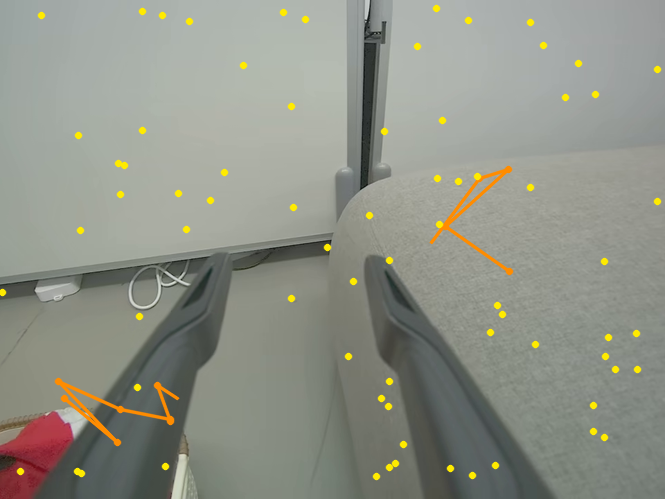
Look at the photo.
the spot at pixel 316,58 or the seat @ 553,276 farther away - the spot at pixel 316,58
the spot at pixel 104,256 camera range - 29 inches
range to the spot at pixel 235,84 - 23 inches
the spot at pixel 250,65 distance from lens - 22 inches
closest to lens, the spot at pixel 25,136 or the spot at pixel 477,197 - the spot at pixel 477,197
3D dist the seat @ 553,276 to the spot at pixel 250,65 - 22 inches
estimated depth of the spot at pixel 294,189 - 29 inches
